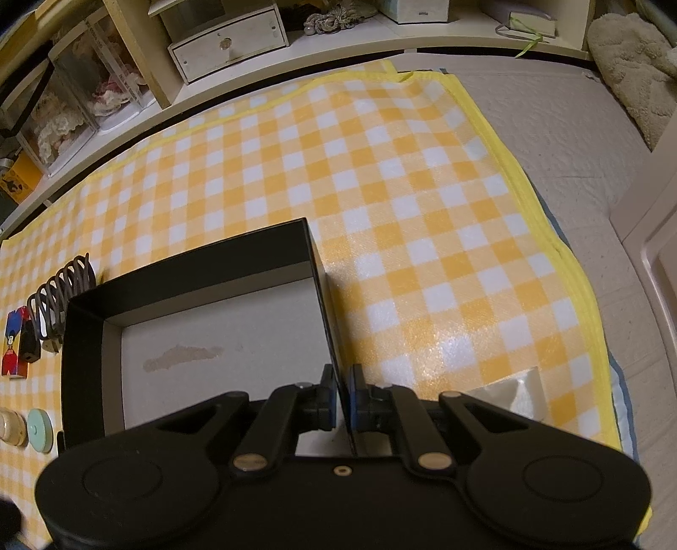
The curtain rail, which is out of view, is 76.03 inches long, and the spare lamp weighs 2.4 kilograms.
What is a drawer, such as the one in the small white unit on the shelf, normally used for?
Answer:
Storing small items
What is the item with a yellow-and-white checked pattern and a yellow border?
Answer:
It is a checked tablecloth or mat.
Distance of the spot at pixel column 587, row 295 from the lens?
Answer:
The depth is 16.2 cm.
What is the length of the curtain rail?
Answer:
76.03 inches
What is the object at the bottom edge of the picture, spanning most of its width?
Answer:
A black robotic gripper
